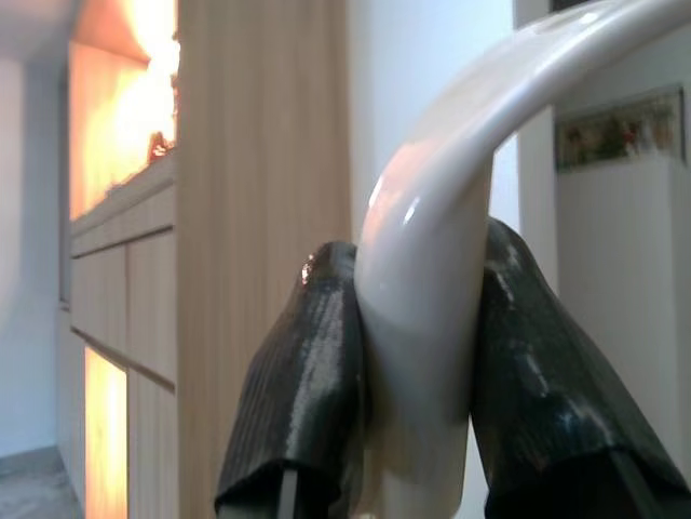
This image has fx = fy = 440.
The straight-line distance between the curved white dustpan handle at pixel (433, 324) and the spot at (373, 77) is 90.7cm.
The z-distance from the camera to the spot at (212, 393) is 84.7cm.
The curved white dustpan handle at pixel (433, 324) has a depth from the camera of 6.4cm.
